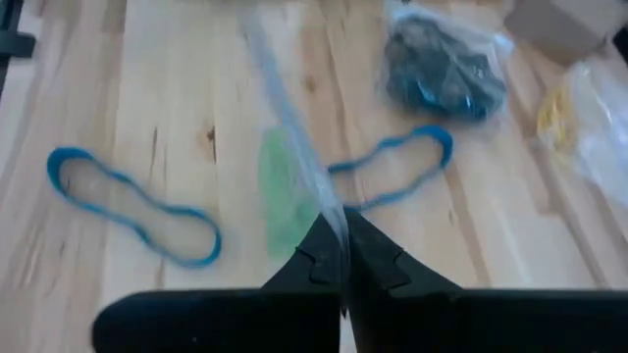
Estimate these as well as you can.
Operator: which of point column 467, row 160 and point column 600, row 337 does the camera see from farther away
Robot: That's point column 467, row 160.
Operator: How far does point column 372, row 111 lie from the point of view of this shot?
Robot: It's 336 mm away.
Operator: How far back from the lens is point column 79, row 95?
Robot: That's 297 mm.
